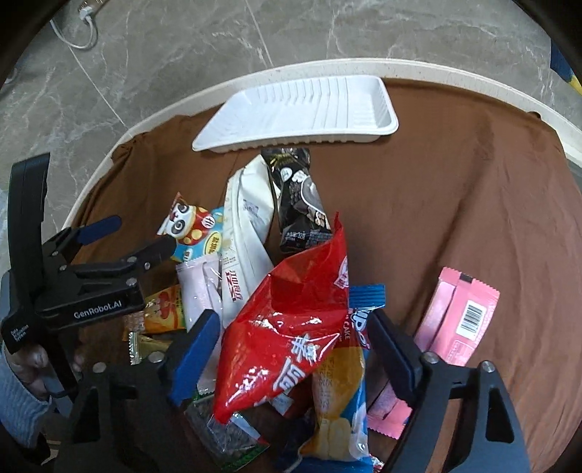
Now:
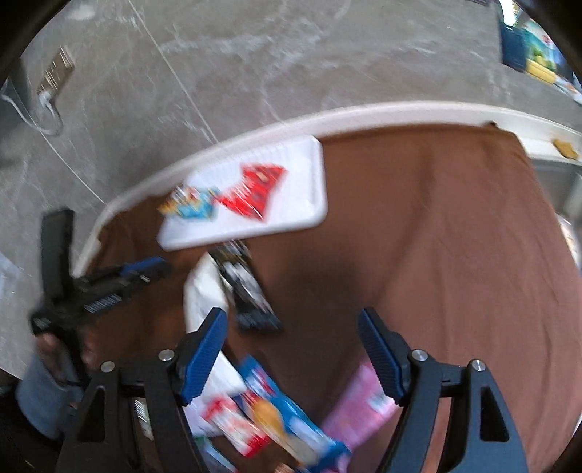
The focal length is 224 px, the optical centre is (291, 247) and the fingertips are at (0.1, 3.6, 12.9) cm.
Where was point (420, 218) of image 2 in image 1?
[482, 164]
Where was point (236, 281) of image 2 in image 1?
[288, 185]
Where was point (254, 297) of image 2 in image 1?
[308, 204]
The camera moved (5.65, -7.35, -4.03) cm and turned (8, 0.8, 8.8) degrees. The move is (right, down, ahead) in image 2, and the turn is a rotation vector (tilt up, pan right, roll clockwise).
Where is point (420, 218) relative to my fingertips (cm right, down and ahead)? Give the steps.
Same point in image 1: (482, 164)
Lens distortion: too large to triangulate
Estimated depth ~ 23.8 cm
Right of the camera ~ 15.7 cm
Down from the camera ~ -3.6 cm
Offset = (right, down, depth) - fingertips = (15.7, -3.6, 23.8) - (0.1, 3.6, 12.9) = (15.6, -7.2, 10.9) cm
Between the fingers? no
